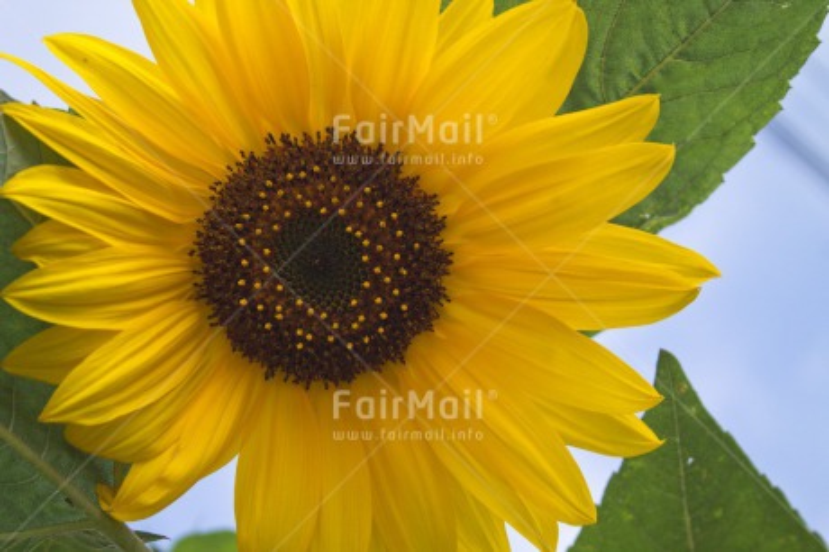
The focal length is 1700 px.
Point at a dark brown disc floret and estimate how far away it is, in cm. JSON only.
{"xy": [321, 258], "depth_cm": 48.3}
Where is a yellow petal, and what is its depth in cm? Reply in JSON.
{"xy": [592, 280], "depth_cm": 44.8}
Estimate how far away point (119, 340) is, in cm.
45.6
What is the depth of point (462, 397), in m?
0.470
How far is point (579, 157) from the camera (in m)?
0.444
